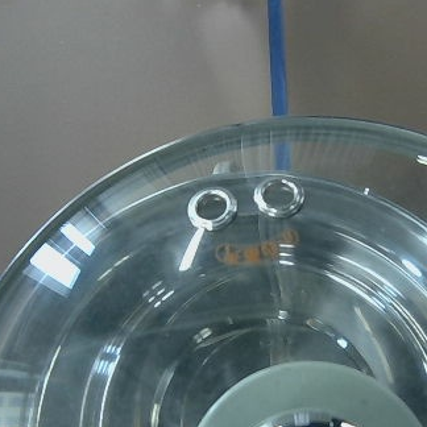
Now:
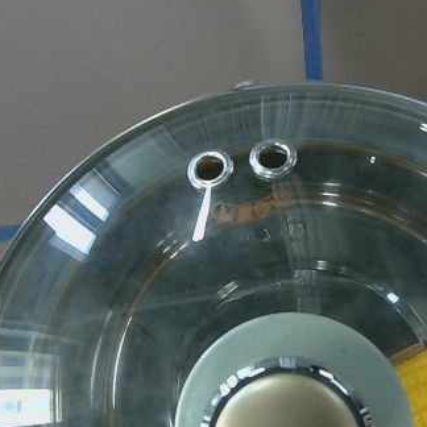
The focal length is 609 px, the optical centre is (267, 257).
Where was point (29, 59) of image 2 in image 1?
[34, 130]
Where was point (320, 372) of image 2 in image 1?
moved
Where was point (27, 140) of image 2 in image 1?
[29, 200]
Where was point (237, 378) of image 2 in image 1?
moved
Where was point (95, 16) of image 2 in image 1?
[93, 95]
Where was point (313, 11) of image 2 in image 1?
[281, 97]
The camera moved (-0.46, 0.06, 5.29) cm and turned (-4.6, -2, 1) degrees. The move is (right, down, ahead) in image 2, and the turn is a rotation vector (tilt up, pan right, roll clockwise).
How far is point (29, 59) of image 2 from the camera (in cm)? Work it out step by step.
In image 1: (34, 130)
Lens distortion: small
Without the rotation = (34, 130) rotated by (4.6, 2, -1) degrees = (51, 84)
Parallax in y = 84 - 59 = 25 px
Pixels from centre = 84 - 257 = -173 px
Depth = (focal length * move down - pixels from centre * move ahead) / parallax = (609 * 0.06 - (-173) * 5.29) / 25 = (36.54 - (-915.17)) / 25 = 951.71 / 25 = 38.1 cm
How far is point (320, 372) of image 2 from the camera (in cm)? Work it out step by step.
In image 1: it moved, so can't triangulate
Estimated depth ~ 15.3 cm
